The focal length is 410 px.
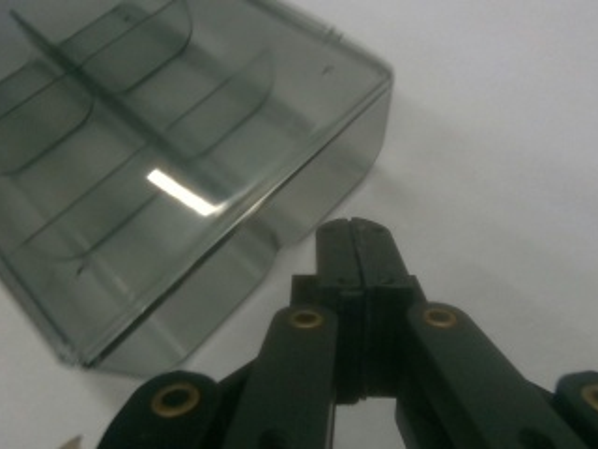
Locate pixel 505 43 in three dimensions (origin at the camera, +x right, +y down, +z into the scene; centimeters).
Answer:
(10.3, -9.0, 19.8)

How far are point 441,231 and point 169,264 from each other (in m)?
0.11

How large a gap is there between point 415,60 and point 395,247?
14.0 centimetres

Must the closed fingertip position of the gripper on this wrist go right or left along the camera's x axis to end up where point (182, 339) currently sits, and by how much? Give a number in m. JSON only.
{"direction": "left", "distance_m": 0.054}

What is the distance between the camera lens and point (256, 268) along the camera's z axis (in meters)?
0.15

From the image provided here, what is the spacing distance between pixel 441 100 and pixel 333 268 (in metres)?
0.13

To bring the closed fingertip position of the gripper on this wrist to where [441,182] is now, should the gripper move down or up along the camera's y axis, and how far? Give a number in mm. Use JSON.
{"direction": "up", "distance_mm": 24}

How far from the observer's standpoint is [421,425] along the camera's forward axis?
6.5 centimetres

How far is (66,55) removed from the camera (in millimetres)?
218

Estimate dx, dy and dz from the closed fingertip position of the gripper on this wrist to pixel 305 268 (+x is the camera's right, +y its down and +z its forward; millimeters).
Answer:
(-10, 10, 43)

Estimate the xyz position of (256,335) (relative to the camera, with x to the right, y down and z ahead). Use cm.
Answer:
(-1.5, 4.0, 14.5)

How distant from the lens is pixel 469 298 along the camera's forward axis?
14.5 cm

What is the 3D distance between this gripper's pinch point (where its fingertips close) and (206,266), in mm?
39

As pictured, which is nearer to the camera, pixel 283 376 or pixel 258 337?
pixel 283 376

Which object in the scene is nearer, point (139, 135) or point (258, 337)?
point (258, 337)

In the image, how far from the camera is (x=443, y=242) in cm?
15.5

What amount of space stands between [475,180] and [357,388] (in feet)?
0.39

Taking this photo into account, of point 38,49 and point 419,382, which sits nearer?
point 419,382

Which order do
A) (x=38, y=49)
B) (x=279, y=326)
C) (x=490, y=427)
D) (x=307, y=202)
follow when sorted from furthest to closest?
(x=38, y=49) → (x=307, y=202) → (x=279, y=326) → (x=490, y=427)

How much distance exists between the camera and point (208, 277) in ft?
0.40

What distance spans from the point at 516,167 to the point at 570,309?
0.06m

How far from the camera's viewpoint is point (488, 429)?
1.80 inches

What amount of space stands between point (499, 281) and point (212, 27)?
0.17m

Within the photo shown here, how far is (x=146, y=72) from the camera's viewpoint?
0.21m

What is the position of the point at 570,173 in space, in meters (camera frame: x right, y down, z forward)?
(0.113, -0.021, 0.164)

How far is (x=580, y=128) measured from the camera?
0.567 ft

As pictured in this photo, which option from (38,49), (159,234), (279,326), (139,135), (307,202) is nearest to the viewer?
(279,326)
